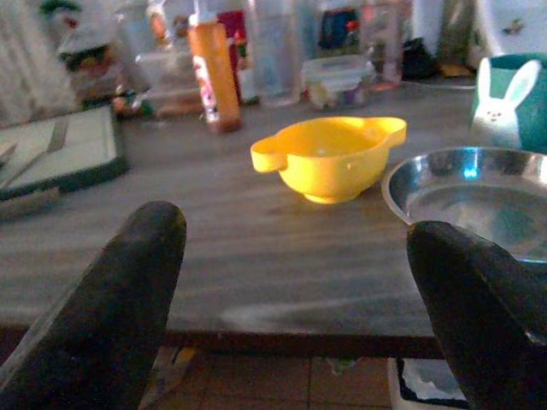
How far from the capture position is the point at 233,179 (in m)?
0.38

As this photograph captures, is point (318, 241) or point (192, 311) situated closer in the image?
point (192, 311)

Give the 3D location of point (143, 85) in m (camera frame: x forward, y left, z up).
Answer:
(0.650, 0.249, 0.221)

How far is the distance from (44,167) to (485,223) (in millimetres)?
483

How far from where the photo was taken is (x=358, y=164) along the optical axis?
271 mm

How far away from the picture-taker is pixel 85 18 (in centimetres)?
68.2

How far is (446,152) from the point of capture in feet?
1.00

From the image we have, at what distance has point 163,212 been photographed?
0.09 metres

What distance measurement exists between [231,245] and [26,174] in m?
0.31

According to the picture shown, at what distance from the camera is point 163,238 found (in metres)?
0.08

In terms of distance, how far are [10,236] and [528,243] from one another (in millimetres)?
441

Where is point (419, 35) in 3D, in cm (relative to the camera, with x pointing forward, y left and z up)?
(65.2, -27.1, 31.8)

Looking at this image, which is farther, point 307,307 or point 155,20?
point 155,20

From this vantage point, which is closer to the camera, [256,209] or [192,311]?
[192,311]

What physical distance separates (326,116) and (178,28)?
1.228ft

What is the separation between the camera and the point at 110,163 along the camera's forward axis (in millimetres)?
424

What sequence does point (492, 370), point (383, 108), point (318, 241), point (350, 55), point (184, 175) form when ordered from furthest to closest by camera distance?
point (350, 55), point (383, 108), point (184, 175), point (318, 241), point (492, 370)

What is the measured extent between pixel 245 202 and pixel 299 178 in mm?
71

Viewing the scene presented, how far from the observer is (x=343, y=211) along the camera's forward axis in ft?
0.98

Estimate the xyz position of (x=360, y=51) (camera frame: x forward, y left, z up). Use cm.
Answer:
(61.5, -15.0, 27.0)

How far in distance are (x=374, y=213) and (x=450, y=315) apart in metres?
0.21

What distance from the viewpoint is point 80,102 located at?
0.74 m

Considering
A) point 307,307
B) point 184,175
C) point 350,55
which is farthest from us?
point 350,55
